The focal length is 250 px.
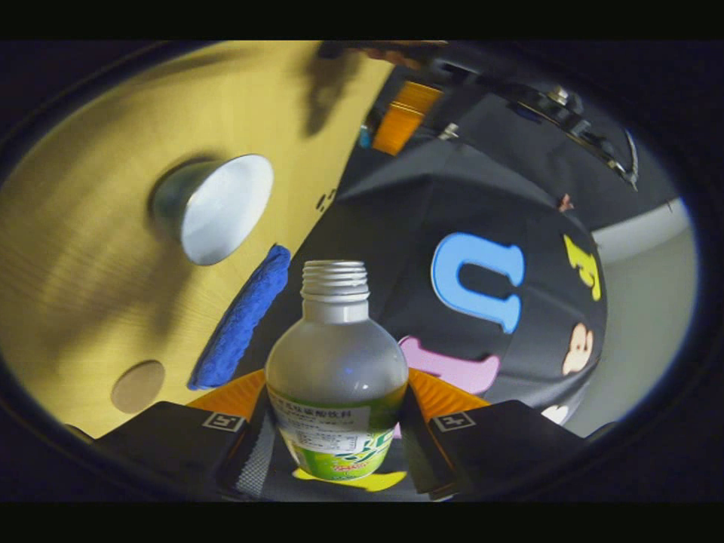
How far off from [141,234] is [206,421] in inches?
4.66

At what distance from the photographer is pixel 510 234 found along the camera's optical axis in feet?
1.960

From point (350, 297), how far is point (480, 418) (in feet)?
0.242

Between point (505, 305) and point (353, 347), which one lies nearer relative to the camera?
point (353, 347)

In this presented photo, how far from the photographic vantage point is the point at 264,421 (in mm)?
71

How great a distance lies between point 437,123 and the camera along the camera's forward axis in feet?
1.802

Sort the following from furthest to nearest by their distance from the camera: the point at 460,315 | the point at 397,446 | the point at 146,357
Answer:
1. the point at 460,315
2. the point at 397,446
3. the point at 146,357

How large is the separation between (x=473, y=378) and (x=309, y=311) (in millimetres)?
593

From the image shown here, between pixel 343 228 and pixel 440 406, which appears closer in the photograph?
pixel 440 406

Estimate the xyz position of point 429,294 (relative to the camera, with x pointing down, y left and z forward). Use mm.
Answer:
(66, -175, 596)

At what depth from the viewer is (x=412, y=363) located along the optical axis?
20.29 inches

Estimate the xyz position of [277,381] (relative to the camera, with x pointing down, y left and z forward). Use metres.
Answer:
(0.049, 0.032, 0.080)

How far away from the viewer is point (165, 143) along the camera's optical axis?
0.233ft

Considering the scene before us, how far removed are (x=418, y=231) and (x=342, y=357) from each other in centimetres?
60.4

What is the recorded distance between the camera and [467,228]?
0.608 meters

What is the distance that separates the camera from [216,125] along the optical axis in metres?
0.099

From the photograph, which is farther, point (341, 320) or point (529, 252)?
point (529, 252)

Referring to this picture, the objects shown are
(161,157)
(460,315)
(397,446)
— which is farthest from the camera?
(460,315)

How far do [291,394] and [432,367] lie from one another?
523mm

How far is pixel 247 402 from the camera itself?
0.080 metres

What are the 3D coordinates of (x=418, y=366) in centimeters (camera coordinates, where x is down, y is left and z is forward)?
(25.2, -13.9, 51.2)

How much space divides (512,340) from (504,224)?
0.375 m

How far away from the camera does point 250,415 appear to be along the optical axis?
7.0 cm
